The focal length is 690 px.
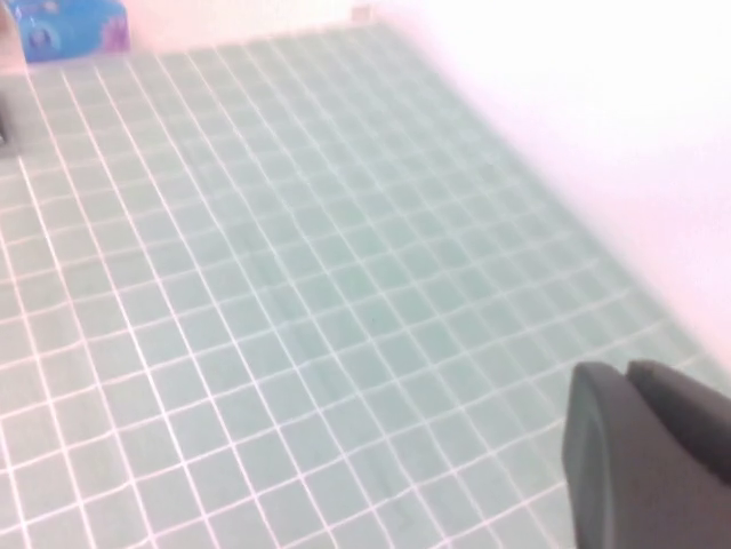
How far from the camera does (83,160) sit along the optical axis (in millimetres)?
823

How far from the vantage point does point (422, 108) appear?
1015 mm

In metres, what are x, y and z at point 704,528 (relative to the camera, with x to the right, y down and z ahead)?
(0.032, 0.022, 0.065)

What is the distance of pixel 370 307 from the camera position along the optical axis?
73.4 cm

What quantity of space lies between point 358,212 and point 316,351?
8.71 inches

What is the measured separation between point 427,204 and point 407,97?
242mm

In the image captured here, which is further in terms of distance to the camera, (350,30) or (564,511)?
(350,30)

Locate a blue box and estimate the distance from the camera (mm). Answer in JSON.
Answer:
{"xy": [69, 25], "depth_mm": 939}

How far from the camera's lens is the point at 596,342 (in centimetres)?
74.9

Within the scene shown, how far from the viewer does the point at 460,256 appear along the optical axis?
809 millimetres

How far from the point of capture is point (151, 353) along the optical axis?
0.651 m

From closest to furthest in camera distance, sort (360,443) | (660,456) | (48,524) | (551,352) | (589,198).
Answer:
(660,456) < (48,524) < (360,443) < (551,352) < (589,198)

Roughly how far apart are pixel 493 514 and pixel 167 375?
31.5 centimetres

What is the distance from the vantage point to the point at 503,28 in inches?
36.75

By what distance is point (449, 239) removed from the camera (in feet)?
2.710

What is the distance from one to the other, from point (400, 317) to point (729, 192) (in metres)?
0.349

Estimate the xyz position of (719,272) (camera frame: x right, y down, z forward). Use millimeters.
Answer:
(367, -17, 721)
